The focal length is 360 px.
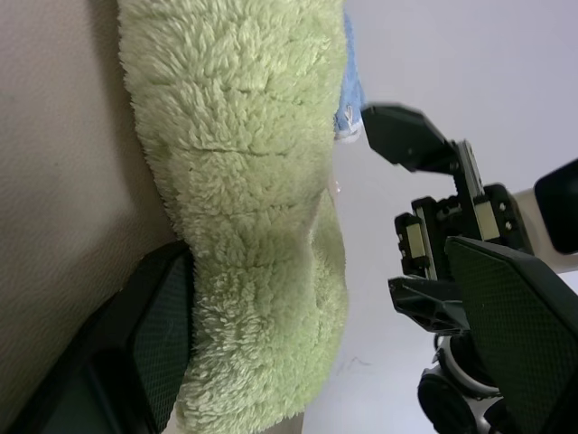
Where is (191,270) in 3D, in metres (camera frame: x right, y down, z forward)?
(-0.022, 0.012, 0.080)

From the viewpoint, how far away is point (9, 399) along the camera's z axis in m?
0.06

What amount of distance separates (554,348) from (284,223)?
0.192 ft

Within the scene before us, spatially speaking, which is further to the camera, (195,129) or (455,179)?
(455,179)

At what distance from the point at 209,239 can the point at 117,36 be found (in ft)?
0.17

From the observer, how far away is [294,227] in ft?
0.29

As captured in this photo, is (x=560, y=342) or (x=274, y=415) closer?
(x=560, y=342)

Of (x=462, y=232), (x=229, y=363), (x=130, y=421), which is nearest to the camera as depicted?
(x=130, y=421)

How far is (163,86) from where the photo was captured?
0.240ft

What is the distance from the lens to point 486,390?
0.894 ft

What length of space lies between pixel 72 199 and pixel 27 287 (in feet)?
0.06

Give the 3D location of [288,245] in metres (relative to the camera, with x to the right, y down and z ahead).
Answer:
(-0.001, 0.007, 0.089)

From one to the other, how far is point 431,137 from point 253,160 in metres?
0.13

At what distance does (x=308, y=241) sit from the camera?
0.316ft

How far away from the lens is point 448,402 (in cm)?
28.9

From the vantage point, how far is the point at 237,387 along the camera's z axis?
3.33 inches

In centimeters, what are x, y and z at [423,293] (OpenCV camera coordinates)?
(4.9, 2.8, 13.1)

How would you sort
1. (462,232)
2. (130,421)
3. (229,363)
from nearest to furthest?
(130,421)
(229,363)
(462,232)

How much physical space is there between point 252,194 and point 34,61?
5.0 centimetres

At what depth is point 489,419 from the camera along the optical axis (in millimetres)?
265

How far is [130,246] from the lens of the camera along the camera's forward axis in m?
0.08

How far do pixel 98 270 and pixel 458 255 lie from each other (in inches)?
3.57

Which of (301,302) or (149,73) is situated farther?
(301,302)
